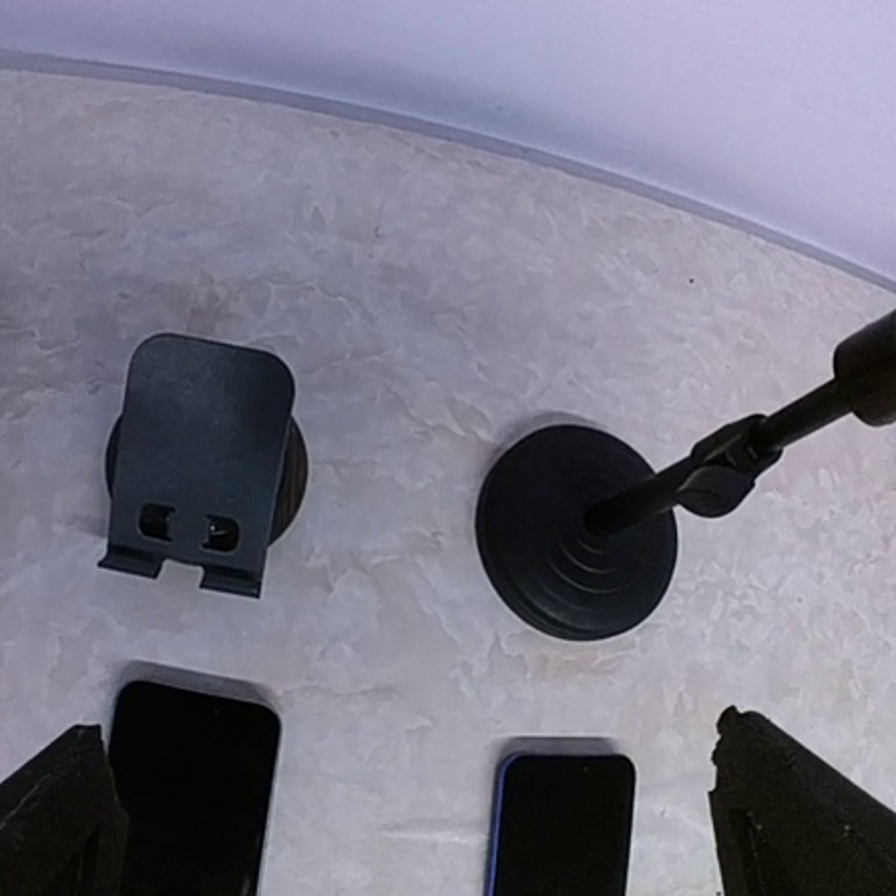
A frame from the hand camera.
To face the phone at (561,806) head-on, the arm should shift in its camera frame down.
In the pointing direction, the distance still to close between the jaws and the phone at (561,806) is 4.6 in.
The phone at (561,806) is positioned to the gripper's right.
